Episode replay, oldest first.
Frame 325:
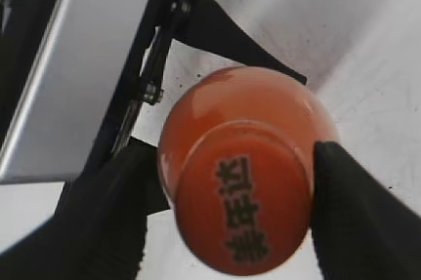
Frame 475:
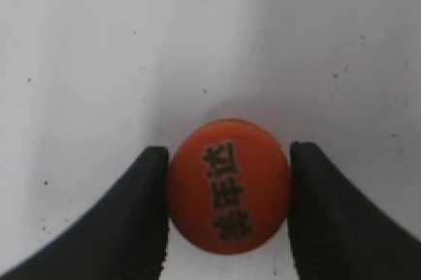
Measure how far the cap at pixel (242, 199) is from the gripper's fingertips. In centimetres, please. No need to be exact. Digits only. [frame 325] 2
